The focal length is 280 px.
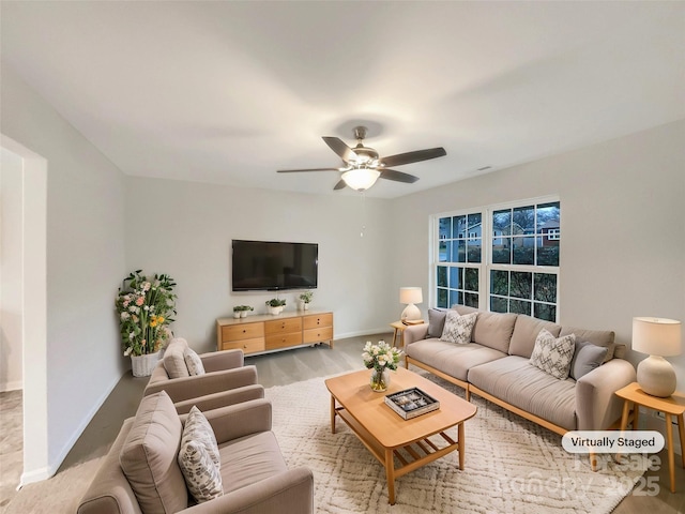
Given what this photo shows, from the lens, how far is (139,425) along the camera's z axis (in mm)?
1251

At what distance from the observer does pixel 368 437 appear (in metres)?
2.16

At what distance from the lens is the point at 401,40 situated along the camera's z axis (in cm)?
141

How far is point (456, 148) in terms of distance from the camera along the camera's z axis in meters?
2.85

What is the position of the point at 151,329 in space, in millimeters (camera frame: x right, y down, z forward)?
(-2414, 913, 3596)

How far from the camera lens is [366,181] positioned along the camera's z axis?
235cm

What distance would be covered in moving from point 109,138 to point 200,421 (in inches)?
103

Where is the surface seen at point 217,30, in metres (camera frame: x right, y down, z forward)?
(-0.59, -1.07, 1.34)

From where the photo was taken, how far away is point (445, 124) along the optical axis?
2.33m

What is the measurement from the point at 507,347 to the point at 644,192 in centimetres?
189

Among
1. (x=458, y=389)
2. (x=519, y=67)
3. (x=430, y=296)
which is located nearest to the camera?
(x=519, y=67)

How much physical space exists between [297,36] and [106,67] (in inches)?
44.7

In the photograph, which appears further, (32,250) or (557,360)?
(557,360)

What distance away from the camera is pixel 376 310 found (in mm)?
5516

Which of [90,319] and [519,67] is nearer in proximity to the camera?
[519,67]

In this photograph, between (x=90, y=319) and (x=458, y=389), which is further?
(x=458, y=389)

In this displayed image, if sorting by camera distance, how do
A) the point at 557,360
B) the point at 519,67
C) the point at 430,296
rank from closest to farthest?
the point at 519,67 < the point at 557,360 < the point at 430,296

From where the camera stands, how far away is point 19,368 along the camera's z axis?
126 inches

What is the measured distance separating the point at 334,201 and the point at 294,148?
2285mm

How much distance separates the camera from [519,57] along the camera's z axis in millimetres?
1535

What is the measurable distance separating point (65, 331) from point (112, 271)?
1221 mm

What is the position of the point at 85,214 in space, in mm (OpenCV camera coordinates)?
(-2293, -377, 2535)

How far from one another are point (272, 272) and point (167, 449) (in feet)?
11.1
